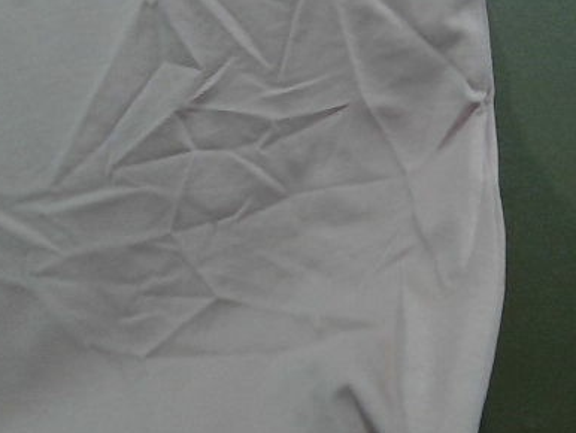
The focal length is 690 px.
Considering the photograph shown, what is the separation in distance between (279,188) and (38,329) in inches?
3.81

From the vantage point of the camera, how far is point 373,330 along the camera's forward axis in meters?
0.217

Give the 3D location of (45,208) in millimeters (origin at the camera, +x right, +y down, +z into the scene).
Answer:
(-84, -3, 253)

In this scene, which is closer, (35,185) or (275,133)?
(275,133)

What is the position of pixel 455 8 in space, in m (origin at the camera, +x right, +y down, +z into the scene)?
(0.054, -0.068, 0.217)

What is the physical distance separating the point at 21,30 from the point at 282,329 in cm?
14.5

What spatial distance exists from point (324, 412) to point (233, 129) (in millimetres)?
96

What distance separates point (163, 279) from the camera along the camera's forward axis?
0.239m

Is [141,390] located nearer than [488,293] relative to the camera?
No

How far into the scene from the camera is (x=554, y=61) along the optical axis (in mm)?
208

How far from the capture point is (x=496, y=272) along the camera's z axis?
0.207 metres

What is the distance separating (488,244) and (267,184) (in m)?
0.074

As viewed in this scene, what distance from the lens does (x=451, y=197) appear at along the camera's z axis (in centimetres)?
21.3

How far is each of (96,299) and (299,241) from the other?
0.073 meters

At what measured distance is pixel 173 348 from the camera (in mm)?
239

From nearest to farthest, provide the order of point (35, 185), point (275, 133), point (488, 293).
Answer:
point (488, 293), point (275, 133), point (35, 185)

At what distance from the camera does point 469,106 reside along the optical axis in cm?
21.4

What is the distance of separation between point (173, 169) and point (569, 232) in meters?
0.131

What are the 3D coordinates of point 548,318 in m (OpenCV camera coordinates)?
(0.079, 0.031, 0.205)

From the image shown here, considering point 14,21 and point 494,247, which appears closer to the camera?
point 494,247

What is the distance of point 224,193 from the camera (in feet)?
0.770

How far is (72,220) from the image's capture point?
9.81 inches

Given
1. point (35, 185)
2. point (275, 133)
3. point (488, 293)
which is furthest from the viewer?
point (35, 185)
